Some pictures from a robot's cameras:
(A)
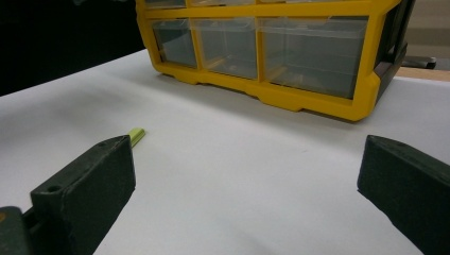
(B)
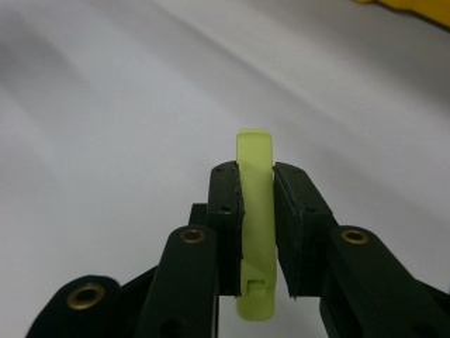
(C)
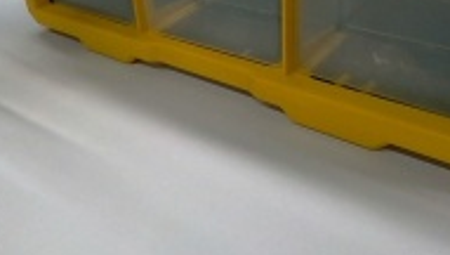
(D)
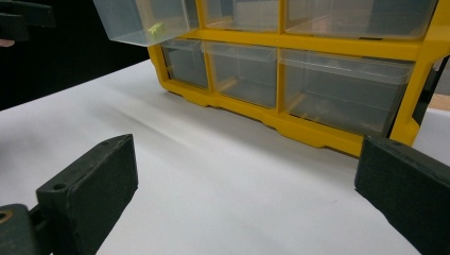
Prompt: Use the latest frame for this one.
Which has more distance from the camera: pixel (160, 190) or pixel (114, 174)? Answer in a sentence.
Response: Pixel (160, 190) is the farther one.

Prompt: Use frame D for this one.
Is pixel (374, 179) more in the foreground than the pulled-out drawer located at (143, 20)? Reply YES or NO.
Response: YES

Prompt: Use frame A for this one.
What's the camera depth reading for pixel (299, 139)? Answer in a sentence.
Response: The depth is 23.7 cm.

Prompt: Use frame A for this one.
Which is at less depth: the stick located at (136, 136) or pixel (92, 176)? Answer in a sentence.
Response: Pretty sure it's pixel (92, 176).

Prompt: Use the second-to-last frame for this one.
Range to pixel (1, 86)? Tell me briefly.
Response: About 36.8 cm from the camera.

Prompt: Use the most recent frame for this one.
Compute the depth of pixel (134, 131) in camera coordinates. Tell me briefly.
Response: Approximately 34.7 cm.

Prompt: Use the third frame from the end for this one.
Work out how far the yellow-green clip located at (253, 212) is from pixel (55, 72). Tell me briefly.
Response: About 21.7 cm, straight-line.

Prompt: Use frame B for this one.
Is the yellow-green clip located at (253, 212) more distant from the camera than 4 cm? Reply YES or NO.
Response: YES

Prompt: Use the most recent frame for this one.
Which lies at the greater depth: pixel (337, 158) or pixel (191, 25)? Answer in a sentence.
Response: It would be pixel (191, 25).

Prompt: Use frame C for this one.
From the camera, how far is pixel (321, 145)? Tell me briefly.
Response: Close to 28.4 cm.

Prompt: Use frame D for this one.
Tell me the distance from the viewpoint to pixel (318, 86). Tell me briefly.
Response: Roughly 24.4 cm from the viewpoint.

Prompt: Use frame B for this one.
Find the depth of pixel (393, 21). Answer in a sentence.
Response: The camera is 19.8 cm from pixel (393, 21).

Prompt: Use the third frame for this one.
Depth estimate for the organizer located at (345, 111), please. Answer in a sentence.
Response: I'd say 27.4 cm.

